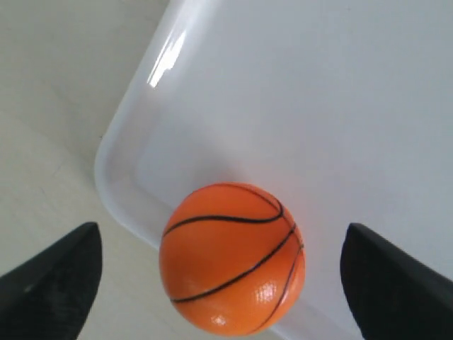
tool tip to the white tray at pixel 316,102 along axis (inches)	2
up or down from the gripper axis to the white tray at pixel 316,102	up
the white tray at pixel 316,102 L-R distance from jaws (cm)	4 right
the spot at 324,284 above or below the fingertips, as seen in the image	below
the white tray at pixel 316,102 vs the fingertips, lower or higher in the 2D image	higher
